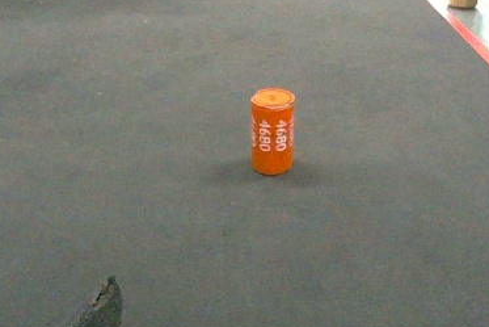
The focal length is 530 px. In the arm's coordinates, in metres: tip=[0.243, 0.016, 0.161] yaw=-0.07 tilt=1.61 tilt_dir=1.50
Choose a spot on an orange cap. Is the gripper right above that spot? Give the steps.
Orange cap: at (273, 130)
Where the gripper would land: below the picture
Offset right in the picture ≈ -0.011 m
Offset up in the picture ≈ 0.408 m
Picture right, in the arm's axes = (cos(yaw), sin(yaw)) = (cos(-0.07), sin(-0.07)) = (0.998, -0.070)
Picture up, in the arm's axes = (-sin(yaw), cos(yaw)) = (0.070, 0.998)
Move = offset right × picture right + offset up × picture up = -0.011 × (0.998, -0.070) + 0.408 × (0.070, 0.998) = (0.018, 0.408) m
Goal = tip + move = (0.243, 0.016) + (0.018, 0.408) = (0.261, 0.424) m
Length of the move = √(0.018² + 0.408²) = 0.408 m
Lined up (within 0.02 m)? 0.408 ≥ 0.02, so no
